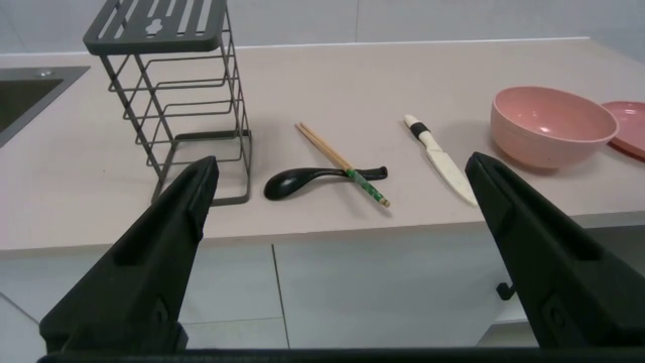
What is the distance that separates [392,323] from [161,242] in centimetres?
56.3

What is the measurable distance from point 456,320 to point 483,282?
0.13m

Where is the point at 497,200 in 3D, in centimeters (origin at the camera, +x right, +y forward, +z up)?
(5.8, 10.8, -0.5)

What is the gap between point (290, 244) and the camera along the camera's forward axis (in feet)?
1.25

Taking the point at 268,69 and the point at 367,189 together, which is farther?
the point at 268,69

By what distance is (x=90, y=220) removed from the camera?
1.300 feet

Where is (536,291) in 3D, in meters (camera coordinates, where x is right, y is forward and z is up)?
(0.058, 0.089, -0.029)

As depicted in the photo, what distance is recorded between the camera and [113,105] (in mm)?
603

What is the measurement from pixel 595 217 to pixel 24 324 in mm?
811

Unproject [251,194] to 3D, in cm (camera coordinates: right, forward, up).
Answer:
(-8.9, 42.2, -1.2)

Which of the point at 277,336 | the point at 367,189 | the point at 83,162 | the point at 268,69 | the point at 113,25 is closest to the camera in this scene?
the point at 113,25

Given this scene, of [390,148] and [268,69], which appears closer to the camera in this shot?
[390,148]

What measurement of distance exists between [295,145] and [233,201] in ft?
0.47

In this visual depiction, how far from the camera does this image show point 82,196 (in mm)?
427

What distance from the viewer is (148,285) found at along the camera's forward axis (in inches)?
2.94

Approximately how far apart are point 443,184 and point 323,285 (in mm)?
217

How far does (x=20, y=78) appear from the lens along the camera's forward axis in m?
0.72

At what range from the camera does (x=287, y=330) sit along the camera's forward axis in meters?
0.56

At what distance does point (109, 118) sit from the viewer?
1.870ft

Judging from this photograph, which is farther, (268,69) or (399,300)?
(268,69)

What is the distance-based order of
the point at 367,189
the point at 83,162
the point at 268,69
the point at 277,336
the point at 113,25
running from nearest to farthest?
the point at 113,25 < the point at 367,189 < the point at 83,162 < the point at 277,336 < the point at 268,69

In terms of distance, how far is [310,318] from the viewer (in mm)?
537

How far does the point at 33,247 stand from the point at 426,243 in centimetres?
45.9
